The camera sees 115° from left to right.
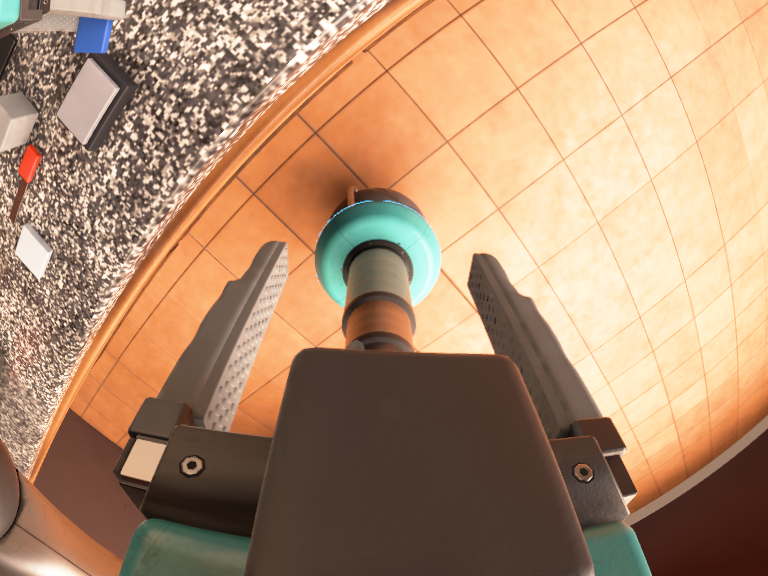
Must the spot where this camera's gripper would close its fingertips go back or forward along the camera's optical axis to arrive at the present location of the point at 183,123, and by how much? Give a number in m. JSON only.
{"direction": "forward", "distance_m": 0.157}

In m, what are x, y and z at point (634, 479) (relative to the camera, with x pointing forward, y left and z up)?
(2.497, -2.132, -1.630)

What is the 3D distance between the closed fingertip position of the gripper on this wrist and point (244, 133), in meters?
0.327

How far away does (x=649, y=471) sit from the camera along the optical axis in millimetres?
2463

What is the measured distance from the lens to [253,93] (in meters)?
0.317

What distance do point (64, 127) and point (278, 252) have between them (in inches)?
15.87

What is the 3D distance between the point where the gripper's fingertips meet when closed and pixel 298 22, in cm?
26.9

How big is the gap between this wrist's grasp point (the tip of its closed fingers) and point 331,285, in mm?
906

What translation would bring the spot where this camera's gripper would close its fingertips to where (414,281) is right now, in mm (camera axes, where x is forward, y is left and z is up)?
(893, -86, 7)

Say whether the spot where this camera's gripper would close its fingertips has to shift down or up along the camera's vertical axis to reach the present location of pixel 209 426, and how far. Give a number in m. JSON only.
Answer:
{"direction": "down", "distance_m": 0.043}

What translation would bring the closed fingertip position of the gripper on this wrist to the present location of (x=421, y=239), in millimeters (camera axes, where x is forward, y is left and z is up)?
(836, -101, 117)

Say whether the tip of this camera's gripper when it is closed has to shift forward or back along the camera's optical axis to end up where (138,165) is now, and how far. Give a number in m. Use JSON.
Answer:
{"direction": "forward", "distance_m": 0.174}

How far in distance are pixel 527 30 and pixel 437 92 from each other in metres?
0.402

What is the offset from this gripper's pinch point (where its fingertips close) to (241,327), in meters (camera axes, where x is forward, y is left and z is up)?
(-0.063, 0.039, -0.022)

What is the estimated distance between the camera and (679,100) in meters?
1.118

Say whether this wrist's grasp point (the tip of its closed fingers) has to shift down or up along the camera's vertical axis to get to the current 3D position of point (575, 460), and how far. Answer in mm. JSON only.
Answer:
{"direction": "down", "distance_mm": 42}

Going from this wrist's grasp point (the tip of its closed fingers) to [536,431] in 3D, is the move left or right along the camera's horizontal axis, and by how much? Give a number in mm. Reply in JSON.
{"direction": "right", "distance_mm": 19}

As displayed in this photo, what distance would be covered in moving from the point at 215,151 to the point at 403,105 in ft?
3.227

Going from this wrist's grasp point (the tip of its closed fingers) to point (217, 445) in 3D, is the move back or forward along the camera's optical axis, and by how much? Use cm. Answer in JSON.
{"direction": "back", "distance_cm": 11.1}

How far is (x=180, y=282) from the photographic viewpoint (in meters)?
1.492
